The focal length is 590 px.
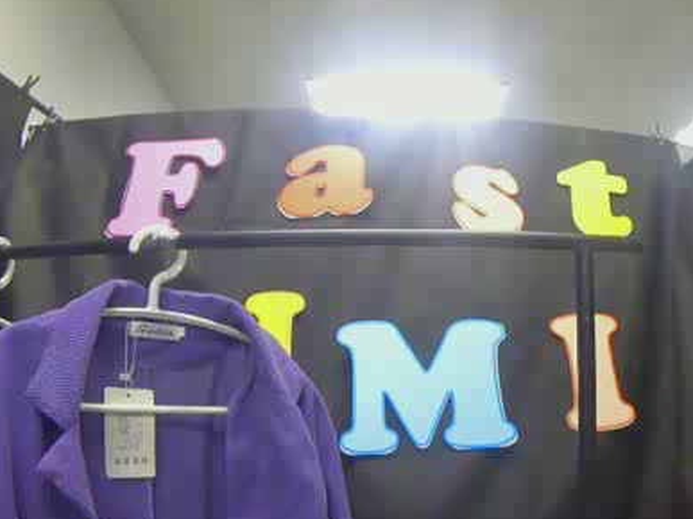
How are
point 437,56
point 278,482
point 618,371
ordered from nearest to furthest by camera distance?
point 278,482 < point 618,371 < point 437,56

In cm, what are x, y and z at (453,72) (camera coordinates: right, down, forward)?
(54.2, -122.5, 310.4)

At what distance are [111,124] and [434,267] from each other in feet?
3.42

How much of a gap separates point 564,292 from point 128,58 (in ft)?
9.10

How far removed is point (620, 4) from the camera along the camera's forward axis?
2365 millimetres

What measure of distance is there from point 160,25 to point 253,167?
1917 mm

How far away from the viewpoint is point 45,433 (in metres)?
0.43

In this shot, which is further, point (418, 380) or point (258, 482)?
point (418, 380)

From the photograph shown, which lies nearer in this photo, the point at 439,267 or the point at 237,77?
the point at 439,267

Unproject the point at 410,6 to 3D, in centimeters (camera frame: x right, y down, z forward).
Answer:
(22.5, -143.4, 260.5)

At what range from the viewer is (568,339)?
45.00 inches

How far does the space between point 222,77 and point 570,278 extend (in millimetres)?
2665

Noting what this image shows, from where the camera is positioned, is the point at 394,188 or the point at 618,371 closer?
the point at 618,371

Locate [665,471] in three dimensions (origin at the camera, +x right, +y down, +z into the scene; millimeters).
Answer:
(643, 487, 970)

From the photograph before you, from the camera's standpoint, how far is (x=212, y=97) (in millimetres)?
3381

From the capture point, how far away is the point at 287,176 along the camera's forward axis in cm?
143.2

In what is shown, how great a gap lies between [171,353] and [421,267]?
806mm

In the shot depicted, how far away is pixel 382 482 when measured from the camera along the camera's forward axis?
1.05 meters

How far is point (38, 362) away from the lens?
1.453 feet

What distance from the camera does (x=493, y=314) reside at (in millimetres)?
1194

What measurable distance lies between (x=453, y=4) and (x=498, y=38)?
359 mm

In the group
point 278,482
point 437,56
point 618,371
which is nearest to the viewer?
point 278,482

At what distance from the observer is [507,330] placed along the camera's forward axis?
3.841 ft
